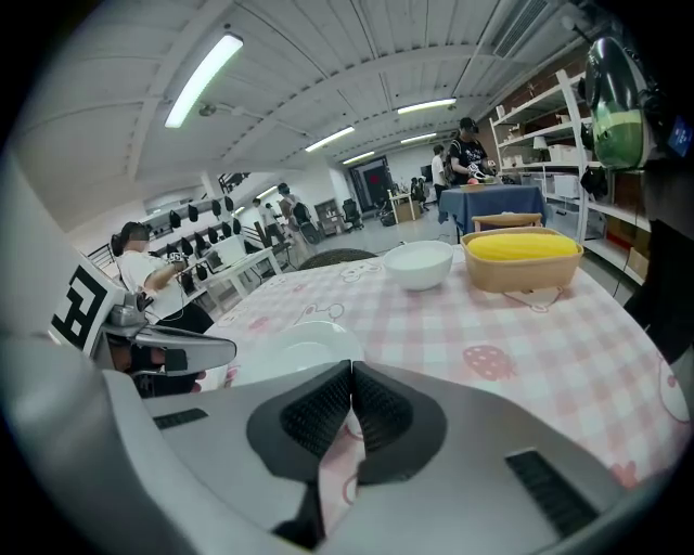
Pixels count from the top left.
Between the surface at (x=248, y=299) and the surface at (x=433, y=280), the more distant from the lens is the surface at (x=248, y=299).
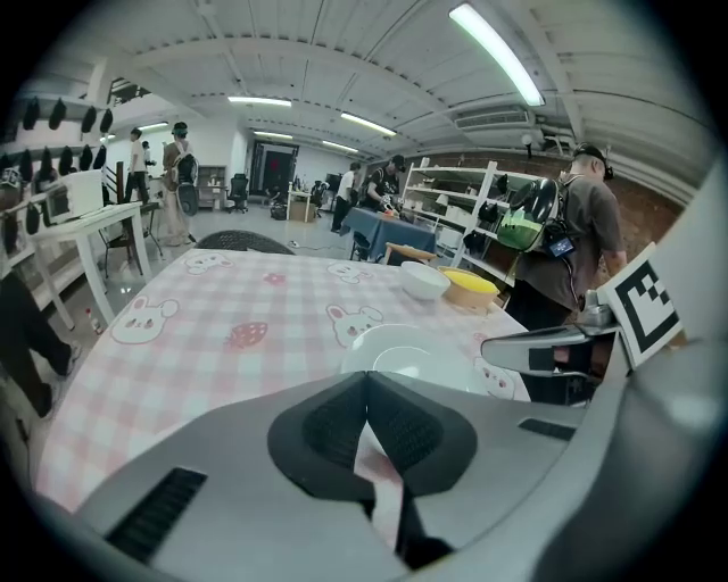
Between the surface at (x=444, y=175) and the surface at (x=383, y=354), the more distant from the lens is the surface at (x=444, y=175).
